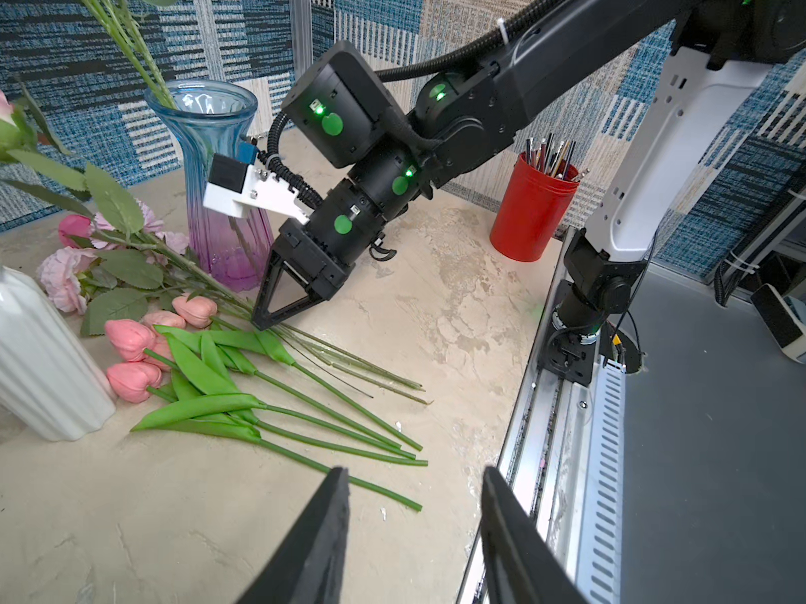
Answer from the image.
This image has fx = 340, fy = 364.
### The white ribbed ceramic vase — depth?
23.5 centimetres

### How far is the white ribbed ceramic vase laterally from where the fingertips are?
Left by 28.0 centimetres

